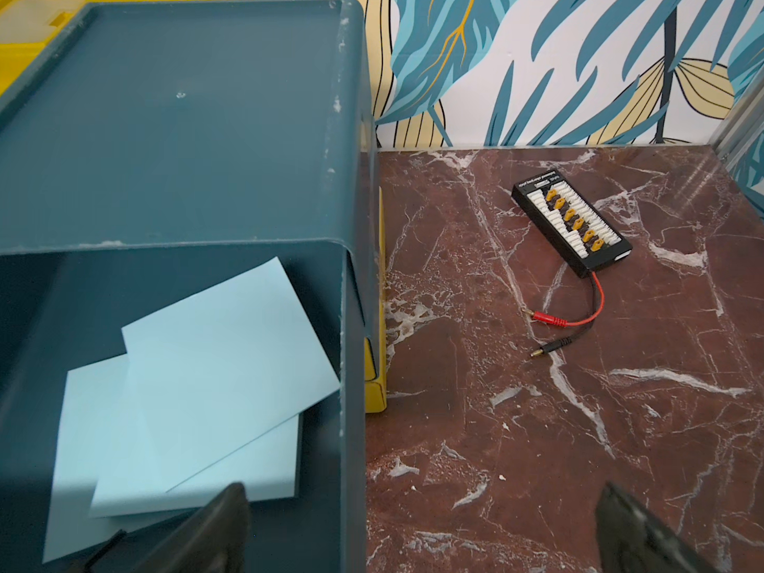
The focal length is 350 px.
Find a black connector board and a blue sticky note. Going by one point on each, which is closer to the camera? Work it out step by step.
Black connector board: pixel (587, 242), depth ≈ 41.2 cm
Blue sticky note: pixel (228, 362), depth ≈ 17.7 cm
Compare the depths: 17.7 < 41.2
Closer to the camera: blue sticky note
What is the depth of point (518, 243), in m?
0.429
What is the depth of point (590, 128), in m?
0.535
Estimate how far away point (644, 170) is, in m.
0.495
